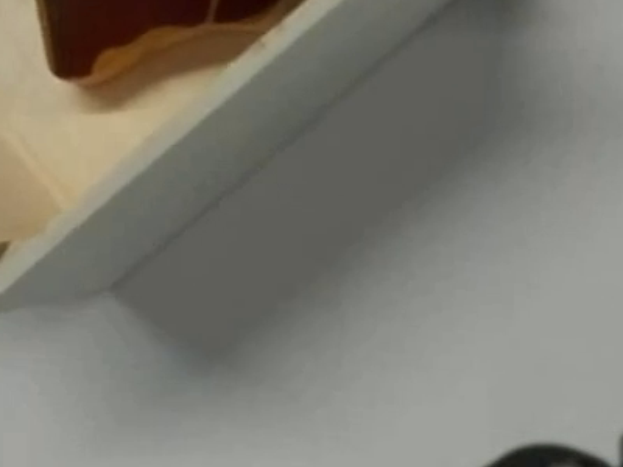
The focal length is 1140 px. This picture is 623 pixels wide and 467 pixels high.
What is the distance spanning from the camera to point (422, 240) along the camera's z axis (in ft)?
0.905

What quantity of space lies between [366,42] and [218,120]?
0.135ft

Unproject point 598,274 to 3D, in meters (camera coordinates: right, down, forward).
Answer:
(0.068, 0.010, 0.265)

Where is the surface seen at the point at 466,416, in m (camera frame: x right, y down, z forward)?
(0.037, 0.045, 0.275)

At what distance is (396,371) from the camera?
0.279 metres

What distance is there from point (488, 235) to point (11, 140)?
118 mm

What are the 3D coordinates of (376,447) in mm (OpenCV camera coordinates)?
(16, 53, 281)

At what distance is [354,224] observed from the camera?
28.0 cm

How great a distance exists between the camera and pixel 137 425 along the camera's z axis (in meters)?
0.297

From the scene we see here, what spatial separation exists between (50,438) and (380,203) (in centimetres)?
10.3

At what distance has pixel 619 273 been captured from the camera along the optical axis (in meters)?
0.264

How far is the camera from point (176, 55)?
11.23 inches

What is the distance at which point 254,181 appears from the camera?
286 millimetres

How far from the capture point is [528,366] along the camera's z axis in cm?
27.1

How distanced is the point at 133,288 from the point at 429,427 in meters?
0.081

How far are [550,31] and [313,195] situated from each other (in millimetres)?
69

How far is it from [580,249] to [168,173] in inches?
3.78

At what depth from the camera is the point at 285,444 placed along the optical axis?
287 millimetres
